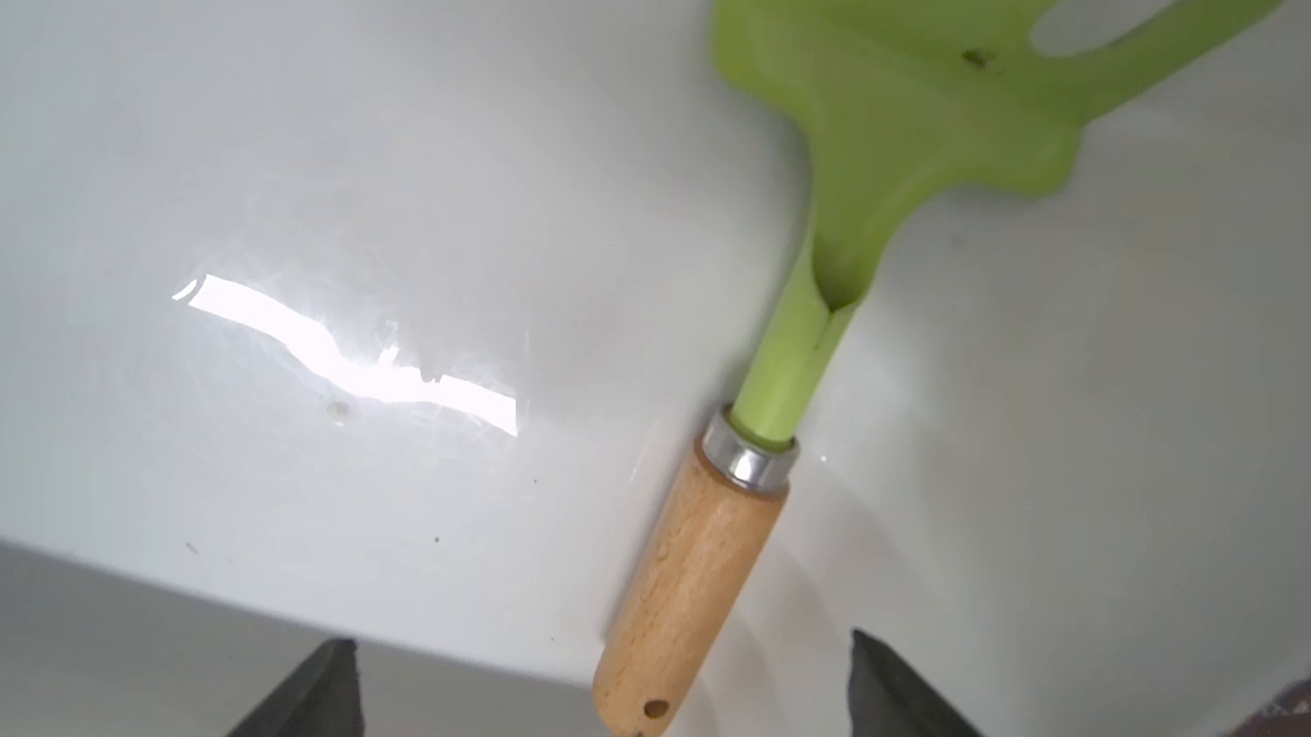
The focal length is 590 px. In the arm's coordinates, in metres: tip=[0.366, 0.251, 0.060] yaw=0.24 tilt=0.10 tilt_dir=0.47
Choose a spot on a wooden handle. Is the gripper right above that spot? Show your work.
Wooden handle: pixel (712, 533)
Going straight down, the gripper lands at: (581, 465)
Offset right in the picture: about 0.027 m
Offset up in the picture: about -0.004 m
Picture right, in the arm's axes = (cos(yaw), sin(yaw)) = (cos(0.24), sin(0.24)) = (0.971, 0.238)
Picture up, in the arm's axes = (-sin(yaw), cos(yaw)) = (-0.238, 0.971)
Move = offset right * picture right + offset up * picture up = 0.027 * (0.971, 0.238) + (-0.004) * (-0.238, 0.971) = (0.027, 0.003) m
Goal = tip + move = (0.366, 0.251) + (0.027, 0.003) = (0.393, 0.254) m
Distance to move = sqrt(0.027^2 + 0.003^2) = 0.027 m
Lined up (within 0.02 m)? 0.027 >= 0.02, so no
